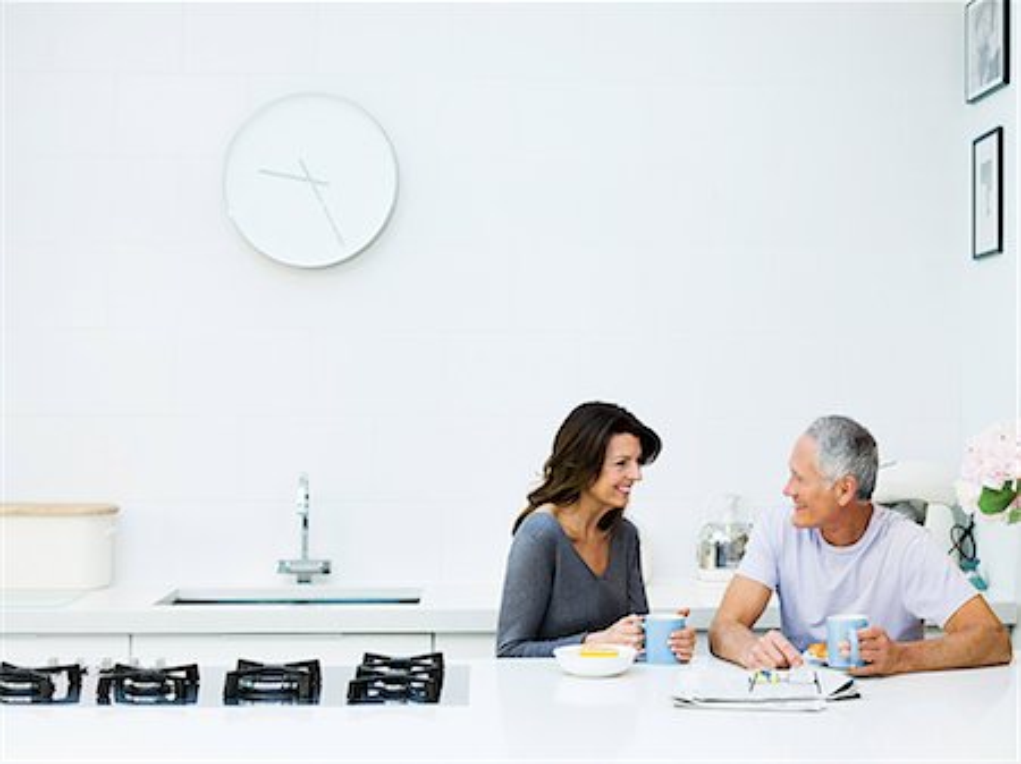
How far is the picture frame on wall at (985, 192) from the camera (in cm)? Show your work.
Edges: (987, 130), (986, 257)
Actual span ≈ 33.4 cm
Span in the image = √((987 − 986)² + (257 − 130)²) = 127 px
Focal length ≈ 1520 px
Depth = focal length × actual span / span in the image = 1520 × 33.4 / 127 = 399.7 cm
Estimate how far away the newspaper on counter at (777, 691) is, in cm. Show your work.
Edges: (672, 693), (860, 692)
Actual span ≈ 30.3 cm
Span in the image = √((860 − 672)² + (693 − 692)²) = 188 px
Depth = focal length × actual span / span in the image = 1520 × 30.3 / 188 = 245.0 cm
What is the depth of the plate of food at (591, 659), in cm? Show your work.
Edges: (554, 659), (635, 661)
Actual span ≈ 14.0 cm
Span in the image = √((635 − 554)² + (661 − 659)²) = 81 px
Depth = focal length × actual span / span in the image = 1520 × 14.0 / 81 = 262.7 cm
